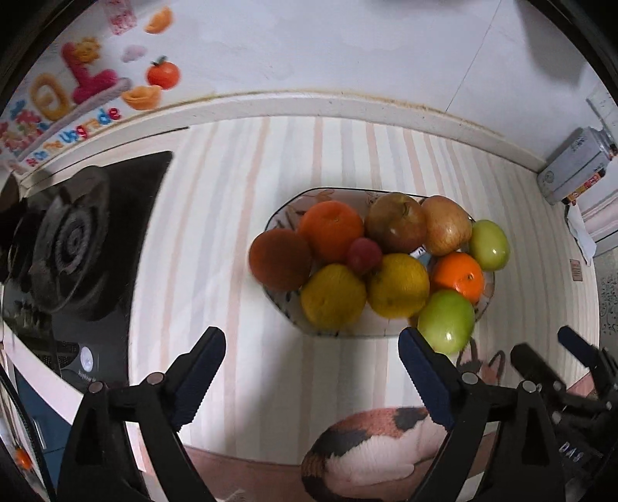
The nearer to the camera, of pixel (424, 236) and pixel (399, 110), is pixel (424, 236).
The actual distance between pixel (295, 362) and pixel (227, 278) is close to 4.6 in.
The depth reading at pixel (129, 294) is 9.4 in.
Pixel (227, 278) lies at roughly 9.9 in from the camera.
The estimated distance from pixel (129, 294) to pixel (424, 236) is 13.9 in.
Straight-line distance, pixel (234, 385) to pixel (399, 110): 17.0 in.
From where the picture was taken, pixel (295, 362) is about 9.0 in away.
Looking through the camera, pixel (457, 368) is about 8.9 in away.
